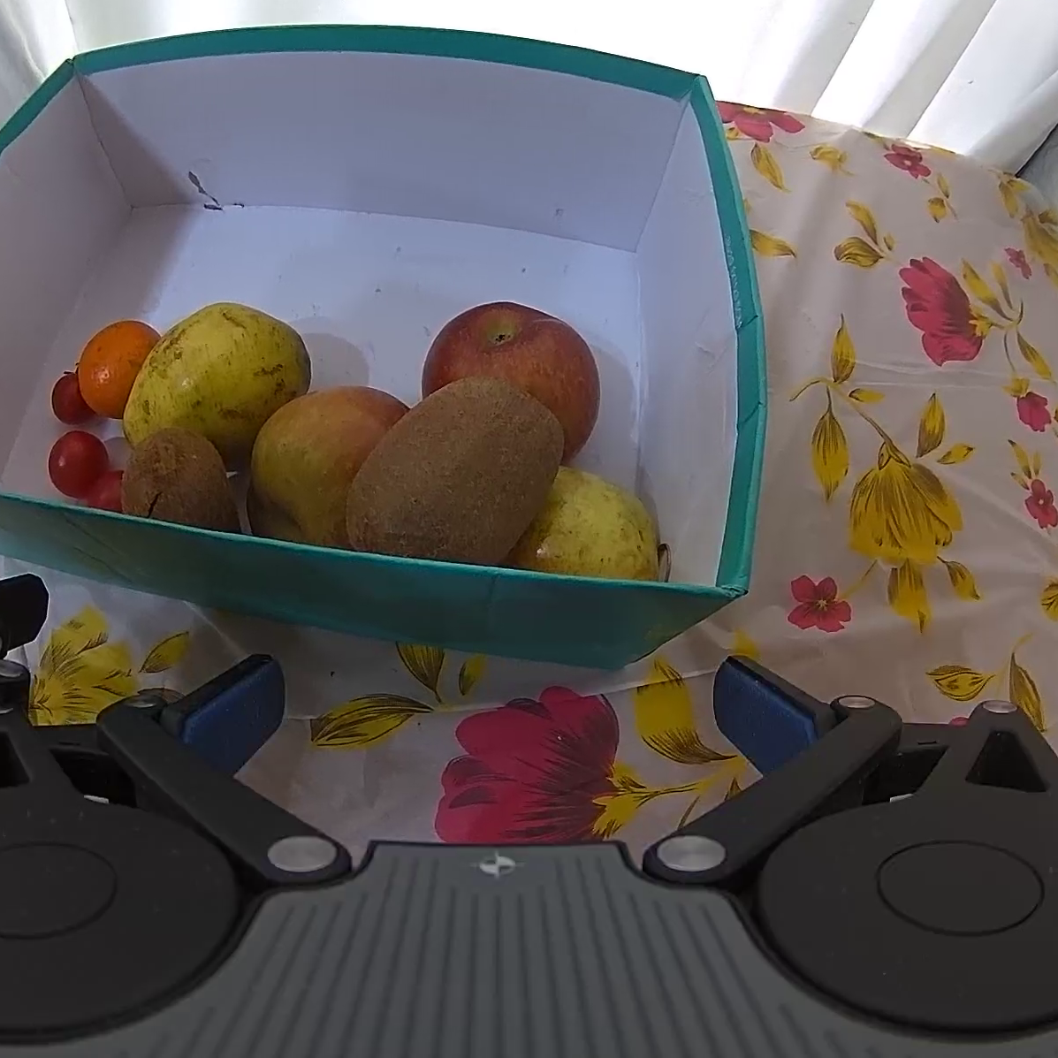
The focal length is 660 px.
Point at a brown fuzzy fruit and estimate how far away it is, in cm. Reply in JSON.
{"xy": [454, 481], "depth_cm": 15.6}
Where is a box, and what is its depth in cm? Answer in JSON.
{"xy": [352, 182], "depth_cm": 28.4}
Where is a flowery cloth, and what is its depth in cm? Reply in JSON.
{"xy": [975, 529], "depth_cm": 26.4}
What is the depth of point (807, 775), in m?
0.07
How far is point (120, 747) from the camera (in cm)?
6.9
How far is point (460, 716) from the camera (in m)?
0.22
